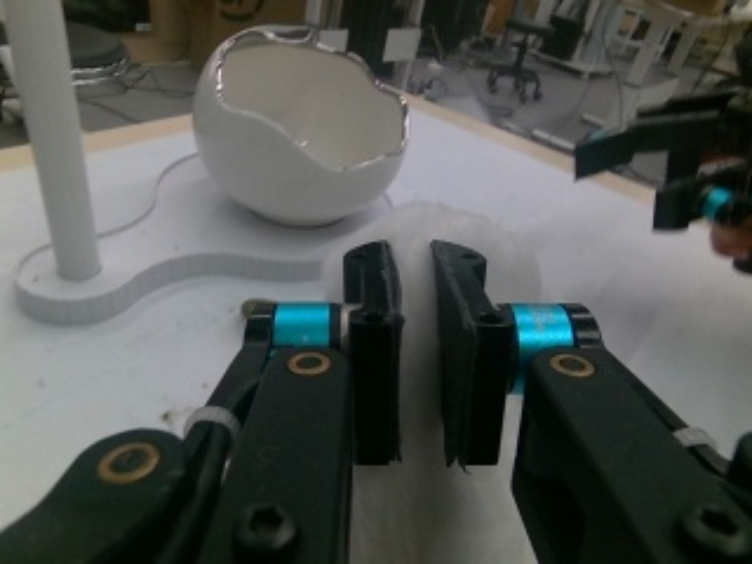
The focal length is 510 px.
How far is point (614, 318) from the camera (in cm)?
34.0
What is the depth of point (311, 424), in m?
0.062
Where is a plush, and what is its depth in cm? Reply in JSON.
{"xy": [435, 513], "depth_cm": 9.6}
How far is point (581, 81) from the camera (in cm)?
397.7
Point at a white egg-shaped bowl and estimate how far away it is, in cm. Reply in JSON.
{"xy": [299, 118], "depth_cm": 36.9}
